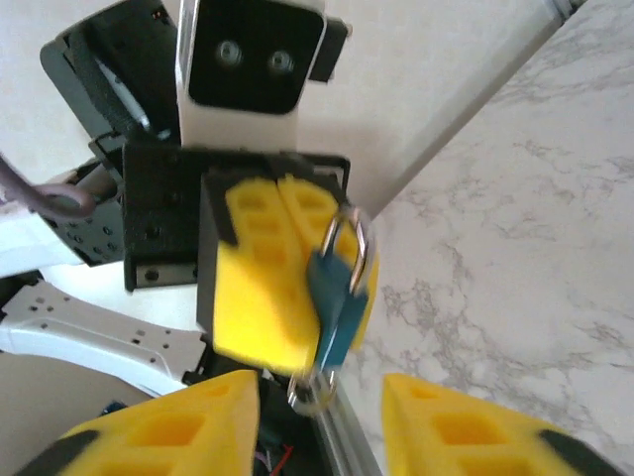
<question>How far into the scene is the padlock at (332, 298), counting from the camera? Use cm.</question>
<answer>Approximately 9.7 cm</answer>
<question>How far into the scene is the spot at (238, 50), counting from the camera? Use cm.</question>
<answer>Approximately 12.4 cm</answer>
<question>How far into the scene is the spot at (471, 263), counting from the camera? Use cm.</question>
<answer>Approximately 43.6 cm</answer>
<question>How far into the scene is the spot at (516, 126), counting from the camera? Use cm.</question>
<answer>Approximately 54.4 cm</answer>
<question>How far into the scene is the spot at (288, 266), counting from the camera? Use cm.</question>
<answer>Approximately 11.3 cm</answer>
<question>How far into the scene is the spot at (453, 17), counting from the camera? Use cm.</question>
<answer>Approximately 66.6 cm</answer>
